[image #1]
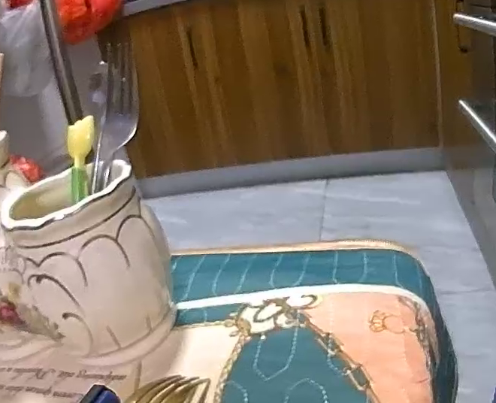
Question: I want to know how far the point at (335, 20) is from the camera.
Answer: 145.6 centimeters from the camera.

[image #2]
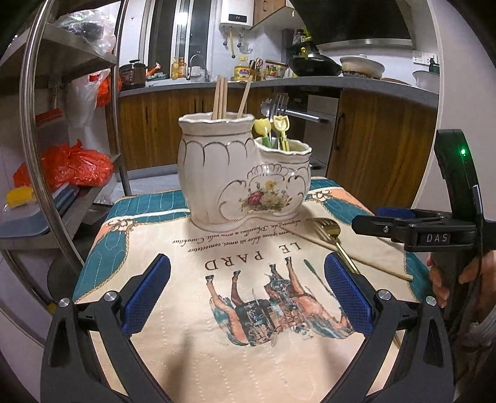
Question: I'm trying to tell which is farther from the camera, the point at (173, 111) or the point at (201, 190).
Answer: My answer is the point at (173, 111).

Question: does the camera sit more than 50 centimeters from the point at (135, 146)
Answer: yes

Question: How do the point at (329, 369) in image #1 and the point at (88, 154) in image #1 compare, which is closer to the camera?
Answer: Closer: the point at (329, 369) in image #1

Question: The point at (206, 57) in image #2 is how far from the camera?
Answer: Looks like 165.4 centimeters.

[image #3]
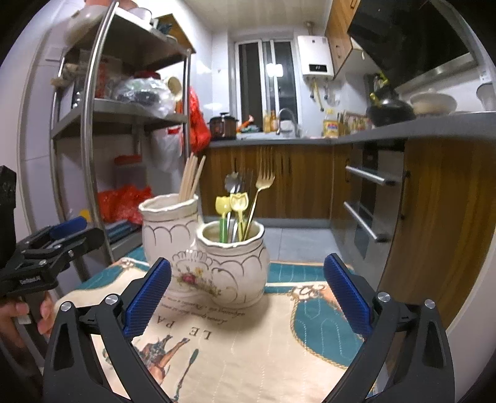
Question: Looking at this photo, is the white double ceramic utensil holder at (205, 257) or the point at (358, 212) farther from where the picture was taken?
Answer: The point at (358, 212).

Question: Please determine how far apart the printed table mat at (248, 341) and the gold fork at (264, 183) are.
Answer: Roughly 20.6 centimeters in a straight line.

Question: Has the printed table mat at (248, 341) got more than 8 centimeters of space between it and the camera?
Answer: yes

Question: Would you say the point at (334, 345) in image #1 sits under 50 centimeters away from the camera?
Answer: yes

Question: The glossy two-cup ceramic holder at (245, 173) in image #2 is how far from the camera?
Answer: About 19.6 centimeters.

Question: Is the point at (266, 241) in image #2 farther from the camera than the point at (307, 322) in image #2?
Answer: yes

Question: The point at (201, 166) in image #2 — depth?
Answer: Somewhere near 18.1 centimeters.

